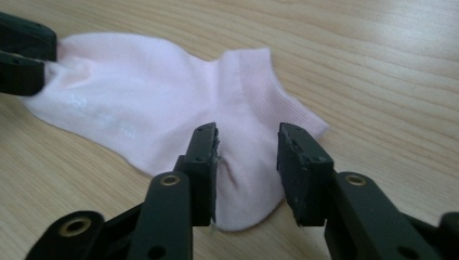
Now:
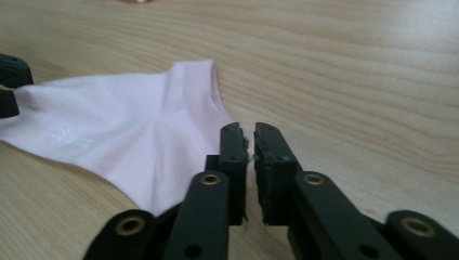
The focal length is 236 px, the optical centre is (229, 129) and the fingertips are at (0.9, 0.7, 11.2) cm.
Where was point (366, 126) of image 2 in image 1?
[424, 141]
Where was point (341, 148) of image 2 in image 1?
[399, 164]
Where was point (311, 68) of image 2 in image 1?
[357, 74]
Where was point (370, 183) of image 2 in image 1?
[435, 204]
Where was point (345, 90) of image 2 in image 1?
[398, 100]
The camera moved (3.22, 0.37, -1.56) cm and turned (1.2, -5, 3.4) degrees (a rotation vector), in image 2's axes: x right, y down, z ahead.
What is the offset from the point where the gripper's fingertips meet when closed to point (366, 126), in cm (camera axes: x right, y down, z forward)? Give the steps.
Same point in image 1: (424, 141)
Lens distortion: small
With the camera's turn undone = (424, 141) rotated by (-1.2, 5, -3.4) degrees = (462, 134)
Disparity in x = 462 − 366 = 96 px
Pixels from centre = 462 − 229 = 233 px
Depth = (focal length × move right − pixels from centre × move ahead) ÷ disparity = (236 × 3.22 − 233 × (-1.56)) ÷ 96 = (759.92 − (-363.48)) ÷ 96 = 1123.4 ÷ 96 = 11.7 cm
Right of the camera = (x − centre x) × depth ÷ focal length = (366 − 229) × 11.7 ÷ 236 = 6.8 cm
Down from the camera = (y − centre y) × depth ÷ focal length = (126 − 129) × 11.7 ÷ 236 = -0.1 cm
Offset = (right, down, depth) − fingertips = (6.8, -0.1, 11.7) − (0.9, 0.7, 11.2) = (5.9, -0.8, 0.5) cm
Between the fingers? no
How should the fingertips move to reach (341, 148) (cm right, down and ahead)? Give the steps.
Same point in image 1: (399, 164)
Lens distortion: small
With the camera's turn undone = (399, 164) rotated by (-1.2, 5, -3.4) degrees = (435, 160)
Disparity in x = 435 − 341 = 94 px
Pixels from centre = 435 − 229 = 206 px
Depth = (focal length × move right − pixels from centre × move ahead) ÷ disparity = (236 × 3.22 − 206 × (-1.56)) ÷ 94 = (759.92 − (-321.36)) ÷ 94 = 1081.28 ÷ 94 = 11.5 cm
Right of the camera = (x − centre x) × depth ÷ focal length = (341 − 229) × 11.5 ÷ 236 = 5.5 cm
Down from the camera = (y − centre y) × depth ÷ focal length = (148 − 129) × 11.5 ÷ 236 = 0.9 cm
Offset = (right, down, depth) − fingertips = (5.5, 0.9, 11.5) − (0.9, 0.7, 11.2) = (4.6, 0.2, 0.3) cm
Between the fingers? maybe
